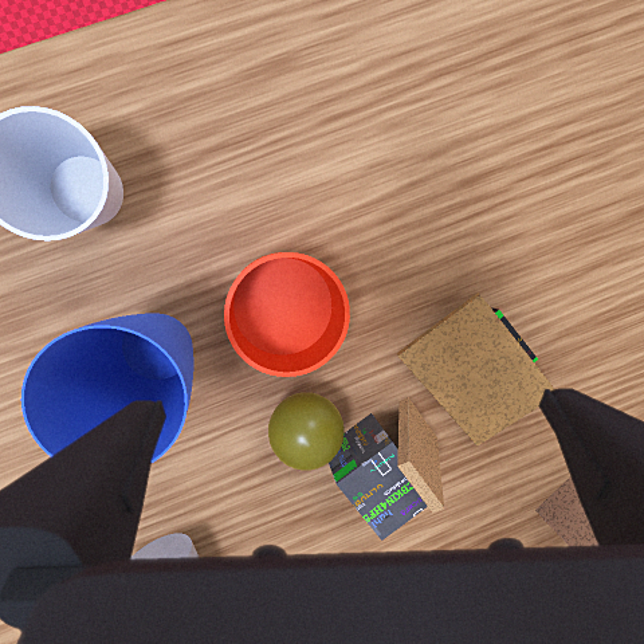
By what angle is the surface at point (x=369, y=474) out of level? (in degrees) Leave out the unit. 0
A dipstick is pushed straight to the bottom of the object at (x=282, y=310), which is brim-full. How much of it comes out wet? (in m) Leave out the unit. 0.052
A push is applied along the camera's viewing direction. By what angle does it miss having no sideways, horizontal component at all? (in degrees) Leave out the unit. 13
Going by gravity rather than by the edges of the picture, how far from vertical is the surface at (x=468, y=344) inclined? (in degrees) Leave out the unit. 76
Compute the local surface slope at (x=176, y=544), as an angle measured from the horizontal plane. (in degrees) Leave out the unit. 90
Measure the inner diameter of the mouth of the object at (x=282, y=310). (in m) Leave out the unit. 0.091
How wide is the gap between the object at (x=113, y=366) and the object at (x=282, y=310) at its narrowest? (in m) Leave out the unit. 0.029
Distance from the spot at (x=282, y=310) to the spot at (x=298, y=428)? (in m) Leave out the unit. 0.106
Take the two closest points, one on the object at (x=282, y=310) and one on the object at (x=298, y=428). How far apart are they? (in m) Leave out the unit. 0.025
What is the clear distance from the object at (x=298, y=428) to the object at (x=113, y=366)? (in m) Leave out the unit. 0.078
